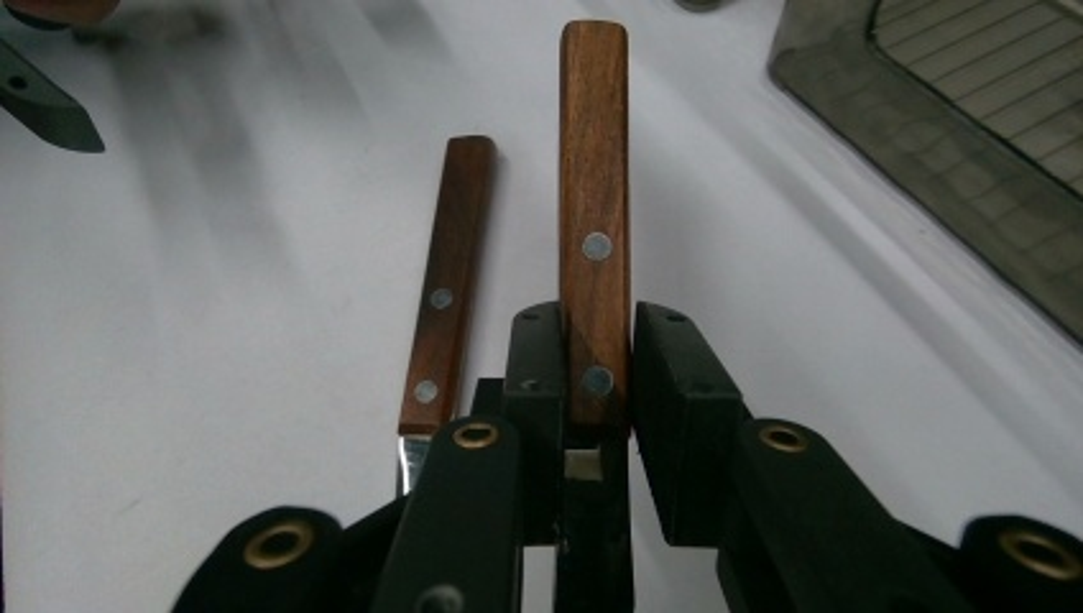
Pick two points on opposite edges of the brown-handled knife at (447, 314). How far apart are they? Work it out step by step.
Real size ≈ 1.3 cm
Edge pixels: (420, 310), (468, 318)
Apparent size = √((468 − 420)² + (318 − 310)²) = 49 px
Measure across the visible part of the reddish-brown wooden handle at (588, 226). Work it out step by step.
Real size ≈ 1.1 cm
Edge pixels: (560, 226), (627, 226)
Apparent size = 627 − 560 = 67 px
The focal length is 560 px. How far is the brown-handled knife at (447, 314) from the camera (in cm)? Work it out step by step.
Depth = focal length × real size ÷ apparent size = 560 × 1.3 ÷ 49 = 14.9 cm
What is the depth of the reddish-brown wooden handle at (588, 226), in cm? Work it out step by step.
Depth = focal length × real size ÷ apparent size = 560 × 1.1 ÷ 67 = 9.2 cm
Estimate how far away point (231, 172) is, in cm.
19.6
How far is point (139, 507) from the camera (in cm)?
14.1
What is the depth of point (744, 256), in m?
0.159
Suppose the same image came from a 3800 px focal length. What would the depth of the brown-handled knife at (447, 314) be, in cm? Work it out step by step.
Depth = focal length × real size ÷ apparent size = 3800 × 1.3 ÷ 49 = 100.8 cm
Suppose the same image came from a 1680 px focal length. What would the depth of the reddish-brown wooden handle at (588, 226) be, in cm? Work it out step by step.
Depth = focal length × real size ÷ apparent size = 1680 × 1.1 ÷ 67 = 27.6 cm
